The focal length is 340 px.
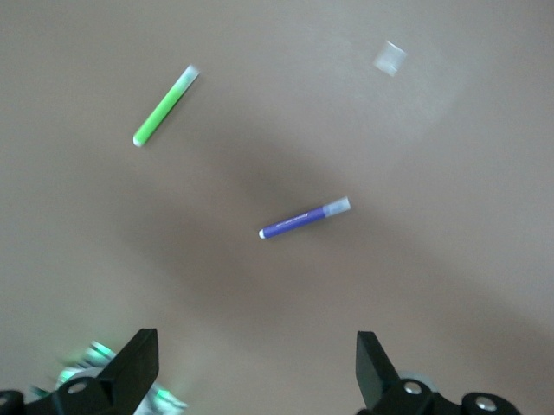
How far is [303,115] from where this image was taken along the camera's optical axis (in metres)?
0.387

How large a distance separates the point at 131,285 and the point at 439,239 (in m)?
0.417

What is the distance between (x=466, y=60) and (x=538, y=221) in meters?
0.207

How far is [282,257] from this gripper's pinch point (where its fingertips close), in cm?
27.7

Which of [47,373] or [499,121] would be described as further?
[47,373]

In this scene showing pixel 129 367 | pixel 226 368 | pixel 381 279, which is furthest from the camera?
pixel 226 368

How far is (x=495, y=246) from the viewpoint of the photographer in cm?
40.5

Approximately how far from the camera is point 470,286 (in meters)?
0.421

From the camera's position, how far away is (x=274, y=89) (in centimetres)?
38.3

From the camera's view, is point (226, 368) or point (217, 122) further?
point (226, 368)

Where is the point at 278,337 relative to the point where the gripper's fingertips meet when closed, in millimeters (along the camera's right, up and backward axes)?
(8, -117, -311)

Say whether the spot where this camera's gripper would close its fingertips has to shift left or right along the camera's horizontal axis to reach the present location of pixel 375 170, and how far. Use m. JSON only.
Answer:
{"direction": "right", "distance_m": 0.123}

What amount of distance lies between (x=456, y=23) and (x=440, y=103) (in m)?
0.080

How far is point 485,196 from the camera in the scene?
1.280 feet

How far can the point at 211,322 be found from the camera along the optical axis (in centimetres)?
47.9

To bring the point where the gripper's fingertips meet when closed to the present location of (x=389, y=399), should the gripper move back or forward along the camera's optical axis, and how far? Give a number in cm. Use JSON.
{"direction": "back", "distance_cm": 6.5}

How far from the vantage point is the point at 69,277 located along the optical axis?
1.562 ft

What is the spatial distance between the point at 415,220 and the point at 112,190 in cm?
38.6

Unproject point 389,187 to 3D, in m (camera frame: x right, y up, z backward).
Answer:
(0.132, 0.029, -0.400)

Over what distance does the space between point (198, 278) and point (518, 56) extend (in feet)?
1.501

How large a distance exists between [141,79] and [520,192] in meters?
0.460

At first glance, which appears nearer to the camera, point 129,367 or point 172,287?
point 129,367

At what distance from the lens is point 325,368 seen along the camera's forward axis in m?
0.479

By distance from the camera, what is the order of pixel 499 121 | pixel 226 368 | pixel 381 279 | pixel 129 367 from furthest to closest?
pixel 226 368 → pixel 381 279 → pixel 499 121 → pixel 129 367

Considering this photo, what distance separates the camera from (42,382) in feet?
1.733

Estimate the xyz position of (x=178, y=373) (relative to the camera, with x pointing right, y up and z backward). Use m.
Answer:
(-0.155, -0.248, -0.511)

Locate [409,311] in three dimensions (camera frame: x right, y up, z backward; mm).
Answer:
(170, -132, -439)
